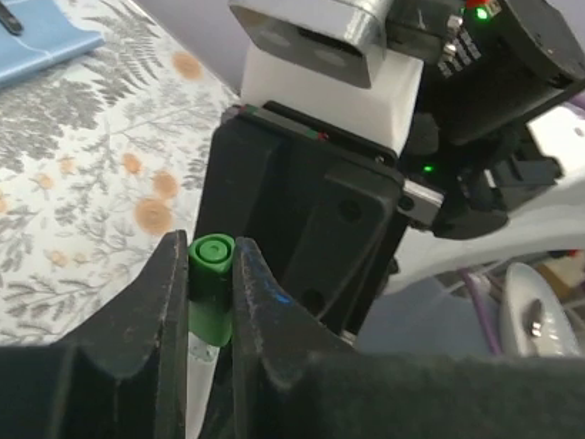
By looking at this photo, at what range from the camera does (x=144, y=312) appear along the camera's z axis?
90 millimetres

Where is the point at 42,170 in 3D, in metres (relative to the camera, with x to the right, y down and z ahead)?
(-0.209, -0.041, 0.445)

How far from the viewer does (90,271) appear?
1.444 feet

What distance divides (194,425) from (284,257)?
2.52 inches

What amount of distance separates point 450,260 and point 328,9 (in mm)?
348

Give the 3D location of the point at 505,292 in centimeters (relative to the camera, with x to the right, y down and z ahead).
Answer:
(30.3, 10.4, 85.9)

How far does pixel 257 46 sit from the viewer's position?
0.180 m

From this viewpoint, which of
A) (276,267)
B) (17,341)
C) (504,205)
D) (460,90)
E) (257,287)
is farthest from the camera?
(17,341)

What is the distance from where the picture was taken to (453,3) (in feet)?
0.488

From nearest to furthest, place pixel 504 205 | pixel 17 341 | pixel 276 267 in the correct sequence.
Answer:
pixel 276 267 < pixel 504 205 < pixel 17 341

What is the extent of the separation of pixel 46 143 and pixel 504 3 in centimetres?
38.3

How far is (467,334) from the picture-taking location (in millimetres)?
793

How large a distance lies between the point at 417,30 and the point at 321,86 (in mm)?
43

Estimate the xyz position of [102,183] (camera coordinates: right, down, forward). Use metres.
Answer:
(-0.170, -0.032, 0.482)

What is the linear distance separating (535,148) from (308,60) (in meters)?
0.192

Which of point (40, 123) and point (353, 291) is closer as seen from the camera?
point (353, 291)

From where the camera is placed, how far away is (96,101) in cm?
51.6

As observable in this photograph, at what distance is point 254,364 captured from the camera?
68mm

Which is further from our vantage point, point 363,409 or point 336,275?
point 336,275

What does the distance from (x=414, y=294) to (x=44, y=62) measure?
20.52 inches

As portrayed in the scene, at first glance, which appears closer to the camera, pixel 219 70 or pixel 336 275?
pixel 336 275

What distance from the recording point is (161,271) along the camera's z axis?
11.1 cm

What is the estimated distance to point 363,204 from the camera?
0.172 m
